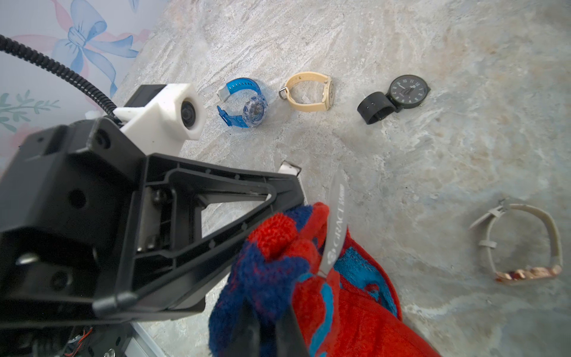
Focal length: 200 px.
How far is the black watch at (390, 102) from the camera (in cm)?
24.2
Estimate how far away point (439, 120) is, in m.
0.225
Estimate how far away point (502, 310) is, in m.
0.170
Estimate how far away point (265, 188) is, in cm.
10.1
